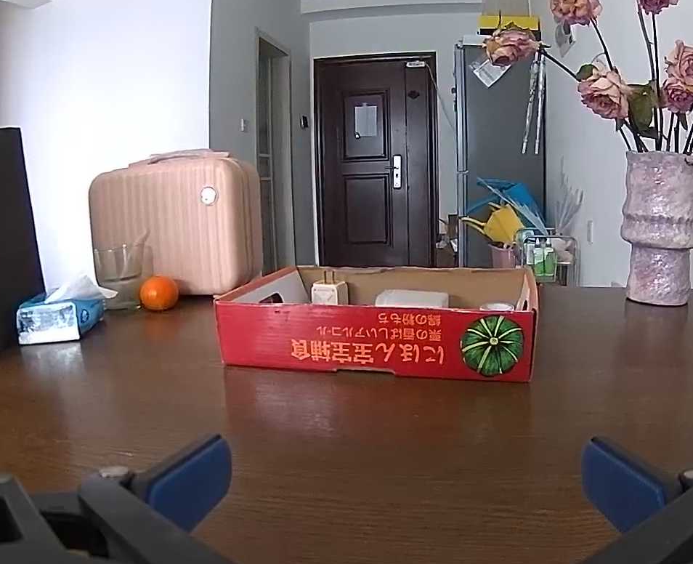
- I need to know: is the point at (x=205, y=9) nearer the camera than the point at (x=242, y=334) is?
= Nope.
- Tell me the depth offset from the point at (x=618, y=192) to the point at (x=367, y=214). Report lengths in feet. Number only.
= 11.5
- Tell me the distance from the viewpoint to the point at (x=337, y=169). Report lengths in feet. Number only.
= 16.8
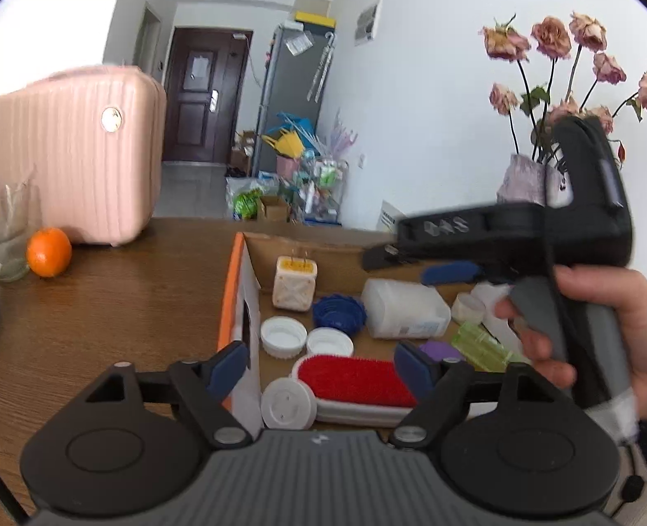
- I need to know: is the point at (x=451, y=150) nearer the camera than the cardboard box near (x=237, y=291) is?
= Nope.
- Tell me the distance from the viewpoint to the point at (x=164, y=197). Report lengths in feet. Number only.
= 9.0
